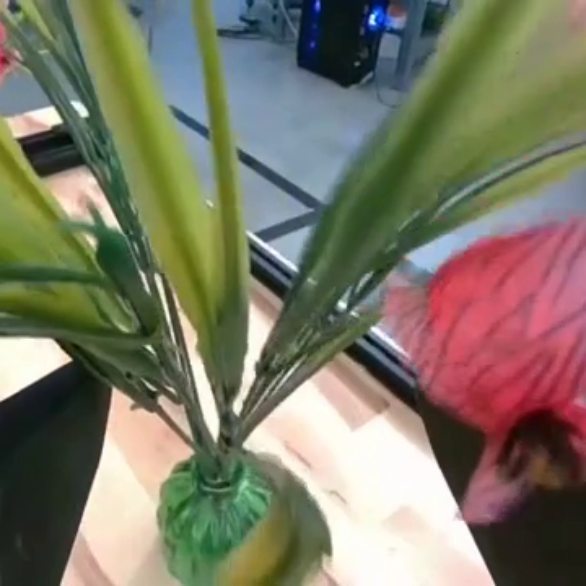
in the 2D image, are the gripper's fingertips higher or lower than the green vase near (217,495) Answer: higher
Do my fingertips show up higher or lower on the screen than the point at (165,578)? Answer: higher
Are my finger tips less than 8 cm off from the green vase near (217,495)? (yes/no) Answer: no
